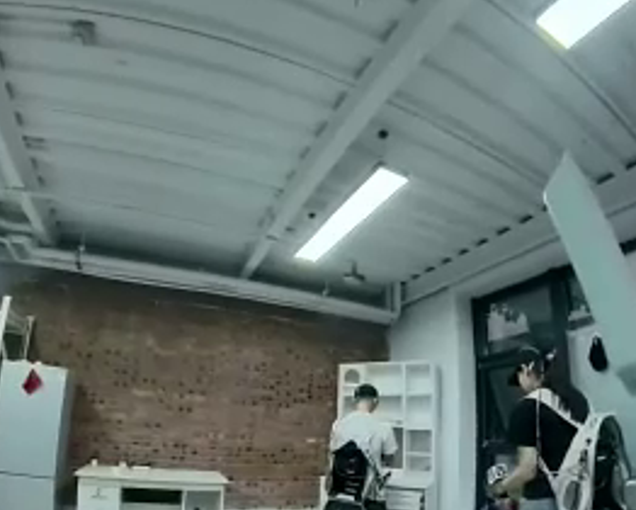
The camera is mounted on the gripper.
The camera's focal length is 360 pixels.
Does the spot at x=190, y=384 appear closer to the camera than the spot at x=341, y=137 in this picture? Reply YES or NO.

NO

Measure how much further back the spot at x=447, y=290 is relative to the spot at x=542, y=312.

0.67 metres

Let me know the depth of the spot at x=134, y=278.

3.30 metres

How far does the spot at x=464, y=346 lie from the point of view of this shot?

3.49 metres

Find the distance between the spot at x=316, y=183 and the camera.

2.44 metres

